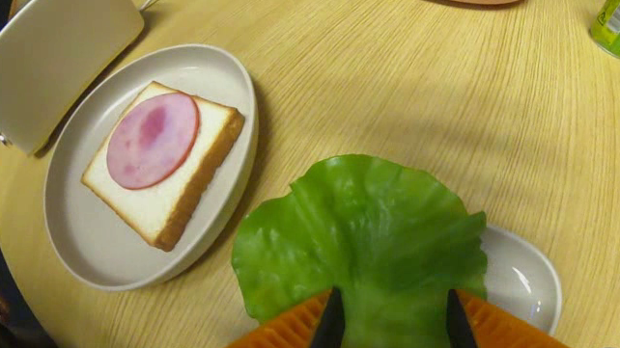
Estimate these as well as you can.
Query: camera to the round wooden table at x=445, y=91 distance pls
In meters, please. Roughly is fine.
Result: ~0.20 meters
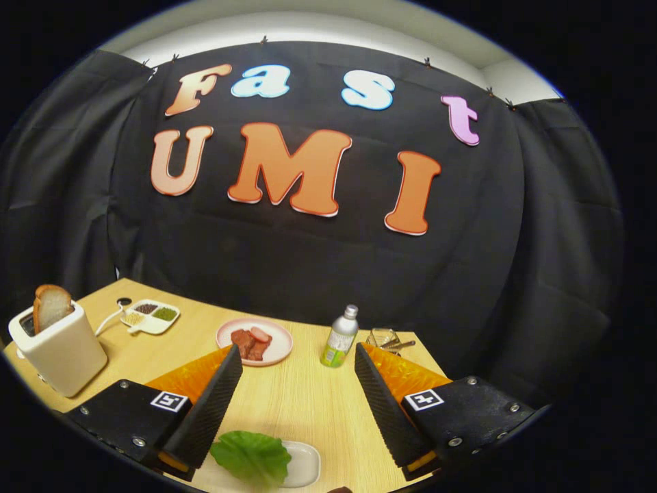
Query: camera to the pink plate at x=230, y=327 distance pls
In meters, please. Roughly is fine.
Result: ~0.52 meters
